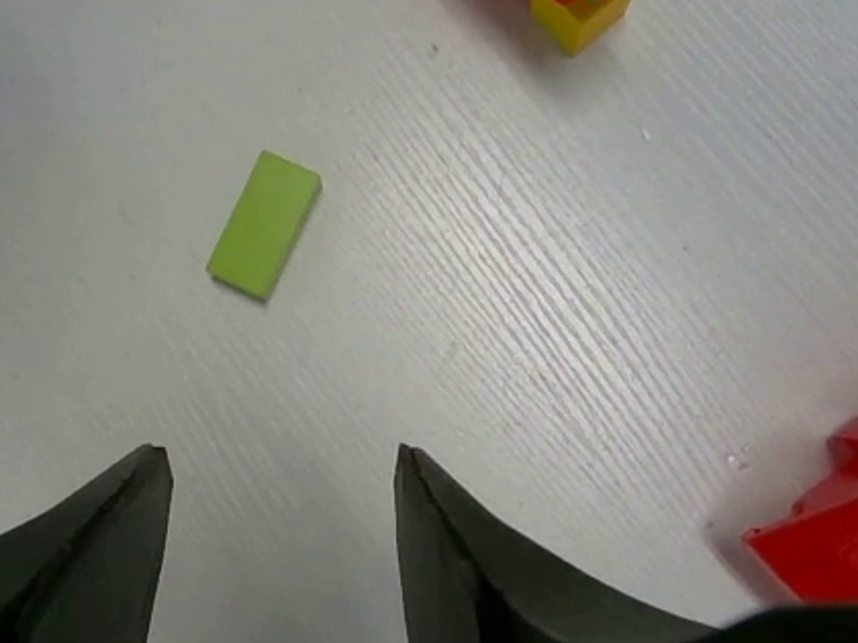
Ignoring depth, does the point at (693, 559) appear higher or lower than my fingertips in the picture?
lower
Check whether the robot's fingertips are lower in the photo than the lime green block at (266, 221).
yes
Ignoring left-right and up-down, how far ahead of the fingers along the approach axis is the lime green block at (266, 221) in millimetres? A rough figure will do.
151 mm
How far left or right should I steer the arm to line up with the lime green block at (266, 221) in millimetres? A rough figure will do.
left: 13 mm
